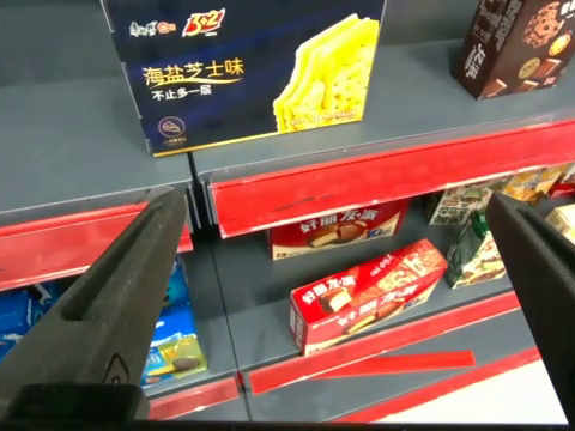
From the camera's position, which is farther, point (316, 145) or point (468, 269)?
point (468, 269)

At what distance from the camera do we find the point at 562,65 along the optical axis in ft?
1.078

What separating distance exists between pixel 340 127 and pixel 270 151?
63 mm

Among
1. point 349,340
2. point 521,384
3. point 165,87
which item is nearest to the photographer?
point 165,87

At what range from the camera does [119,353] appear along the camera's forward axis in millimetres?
78

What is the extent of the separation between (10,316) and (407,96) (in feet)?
1.697

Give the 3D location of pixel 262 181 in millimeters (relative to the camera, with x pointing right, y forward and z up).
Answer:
(-18, 293, 25)

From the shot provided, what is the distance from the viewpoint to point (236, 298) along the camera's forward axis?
677 mm

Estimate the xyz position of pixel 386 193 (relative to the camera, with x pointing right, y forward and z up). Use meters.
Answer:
(0.083, 0.324, 0.019)

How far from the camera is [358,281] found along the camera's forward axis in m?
0.594

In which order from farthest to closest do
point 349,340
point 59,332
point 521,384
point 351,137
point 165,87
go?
point 521,384
point 349,340
point 351,137
point 165,87
point 59,332

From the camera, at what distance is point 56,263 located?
0.270m

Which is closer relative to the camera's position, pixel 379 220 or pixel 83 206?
pixel 83 206

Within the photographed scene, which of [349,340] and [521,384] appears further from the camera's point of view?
[521,384]

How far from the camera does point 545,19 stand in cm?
28.5

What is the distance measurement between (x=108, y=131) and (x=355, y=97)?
0.627 ft

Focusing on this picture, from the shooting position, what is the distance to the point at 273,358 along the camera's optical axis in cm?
61.6

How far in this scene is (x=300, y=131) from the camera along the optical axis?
0.313m

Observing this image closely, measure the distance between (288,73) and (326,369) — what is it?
51.4 cm

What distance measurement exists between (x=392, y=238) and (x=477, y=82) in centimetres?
45.7

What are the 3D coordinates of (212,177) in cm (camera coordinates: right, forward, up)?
(-5.4, 29.0, 2.8)

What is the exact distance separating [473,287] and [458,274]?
43mm

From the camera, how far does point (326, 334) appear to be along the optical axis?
586 millimetres
